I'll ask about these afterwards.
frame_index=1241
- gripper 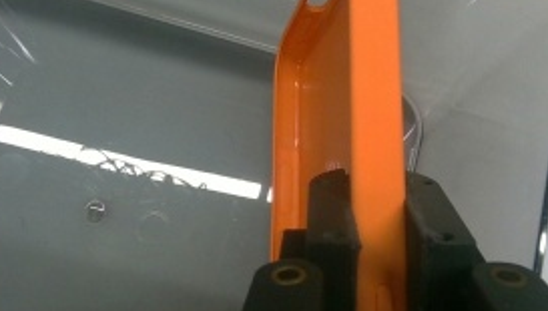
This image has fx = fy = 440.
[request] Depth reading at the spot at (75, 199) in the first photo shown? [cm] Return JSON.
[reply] {"answer_cm": 17.1}
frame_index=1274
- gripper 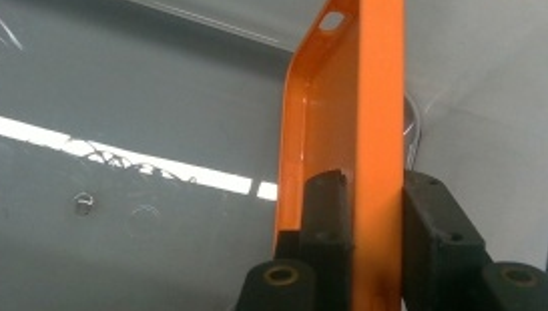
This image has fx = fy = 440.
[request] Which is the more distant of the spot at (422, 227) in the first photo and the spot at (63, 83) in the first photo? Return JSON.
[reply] {"answer": "spot at (63, 83) in the first photo"}
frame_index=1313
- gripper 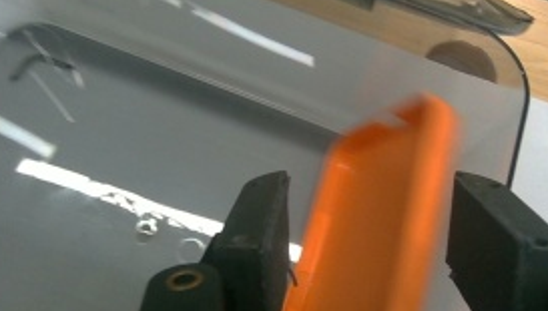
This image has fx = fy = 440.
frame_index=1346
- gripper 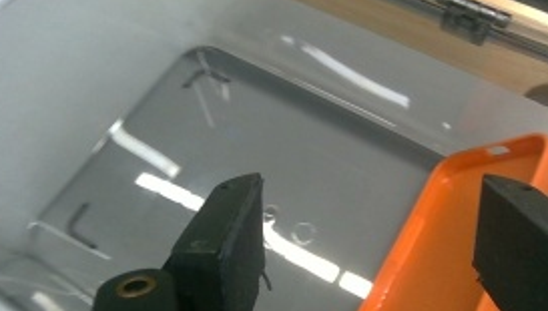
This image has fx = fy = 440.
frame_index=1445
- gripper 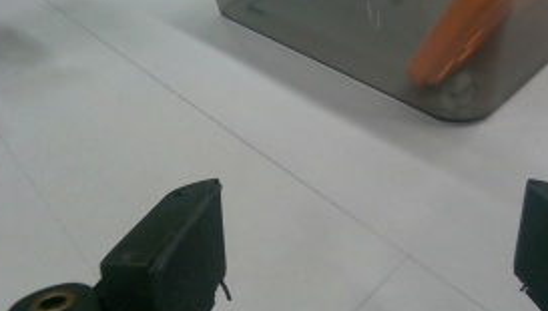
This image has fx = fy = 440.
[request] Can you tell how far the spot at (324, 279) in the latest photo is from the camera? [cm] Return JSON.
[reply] {"answer_cm": 16.5}
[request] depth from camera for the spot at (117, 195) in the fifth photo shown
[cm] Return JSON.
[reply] {"answer_cm": 22.8}
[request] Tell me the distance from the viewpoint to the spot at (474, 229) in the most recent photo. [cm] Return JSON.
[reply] {"answer_cm": 16.3}
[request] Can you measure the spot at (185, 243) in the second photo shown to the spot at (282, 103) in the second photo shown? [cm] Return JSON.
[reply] {"answer_cm": 6.5}
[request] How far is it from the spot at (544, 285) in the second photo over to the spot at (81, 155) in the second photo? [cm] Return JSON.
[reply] {"answer_cm": 15.6}
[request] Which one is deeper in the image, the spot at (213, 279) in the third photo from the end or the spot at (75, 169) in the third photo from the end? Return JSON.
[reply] {"answer": "spot at (75, 169) in the third photo from the end"}
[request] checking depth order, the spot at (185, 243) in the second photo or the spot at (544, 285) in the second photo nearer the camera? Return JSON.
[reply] {"answer": "spot at (544, 285) in the second photo"}
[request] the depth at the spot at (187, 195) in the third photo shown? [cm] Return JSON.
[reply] {"answer_cm": 20.9}
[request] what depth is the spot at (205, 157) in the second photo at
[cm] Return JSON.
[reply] {"answer_cm": 16.9}
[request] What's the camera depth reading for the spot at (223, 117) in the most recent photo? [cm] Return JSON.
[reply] {"answer_cm": 25.3}
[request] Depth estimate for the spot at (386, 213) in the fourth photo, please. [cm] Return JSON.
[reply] {"answer_cm": 23.3}
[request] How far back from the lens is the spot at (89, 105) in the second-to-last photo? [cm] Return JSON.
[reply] {"answer_cm": 27.7}
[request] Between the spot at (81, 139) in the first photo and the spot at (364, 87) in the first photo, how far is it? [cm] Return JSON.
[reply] {"answer_cm": 12.5}
